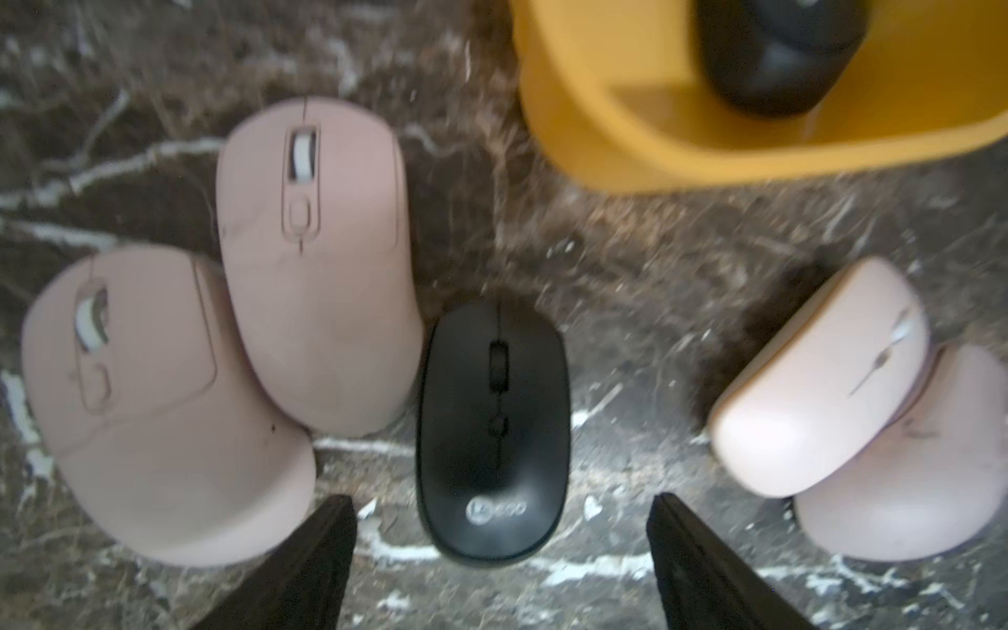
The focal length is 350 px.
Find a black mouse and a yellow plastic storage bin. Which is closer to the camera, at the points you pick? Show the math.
Black mouse: at (495, 392), depth: about 12.5 cm
Yellow plastic storage bin: at (628, 119), depth: about 8.1 cm
Depths: 8.1 < 12.5
Answer: yellow plastic storage bin
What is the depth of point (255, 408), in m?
0.113
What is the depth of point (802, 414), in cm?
14.1
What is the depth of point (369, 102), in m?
0.136
